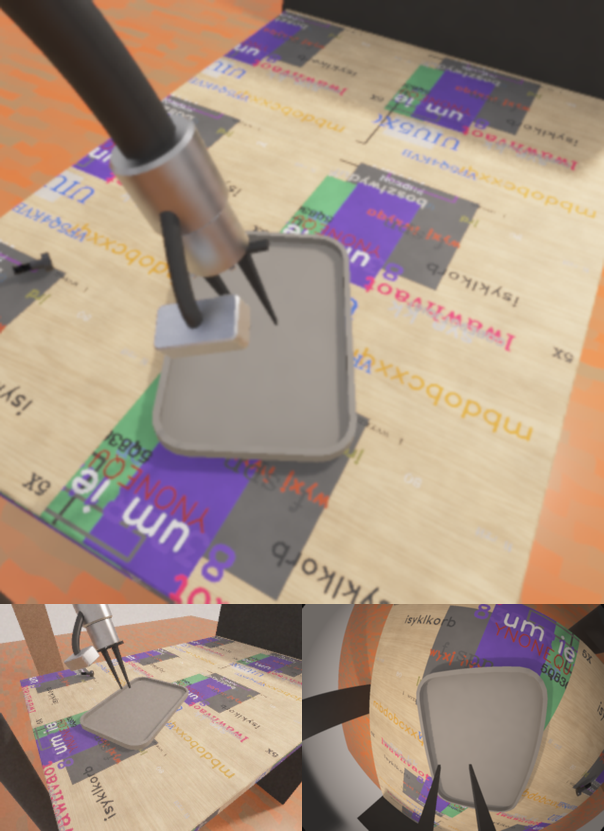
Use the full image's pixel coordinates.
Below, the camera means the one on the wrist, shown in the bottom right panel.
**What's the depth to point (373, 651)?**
1327 millimeters

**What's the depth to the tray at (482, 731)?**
172 millimeters

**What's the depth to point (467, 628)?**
136 millimeters

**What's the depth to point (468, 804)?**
235 millimeters

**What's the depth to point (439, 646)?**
160 millimeters

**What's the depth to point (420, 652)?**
176 millimeters

